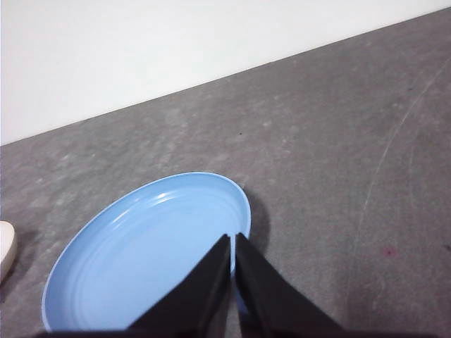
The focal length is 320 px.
Projected onto the approach axis, the distance from the fingertips to the white plate @ (5, 250) comes to twenty centimetres.
The fingertips would draw even with the blue plate @ (148, 253) after a forward move of sixteen centimetres.
Lining my fingers up with the blue plate @ (148, 253) takes a sideways move of eight centimetres to the left.
The sideways correction needed to align the end effector with the white plate @ (5, 250) is twenty-six centimetres to the left.
Measured in the wrist cam image, the blue plate @ (148, 253)'s vertical distance from the end effector's aim line is twelve centimetres down.
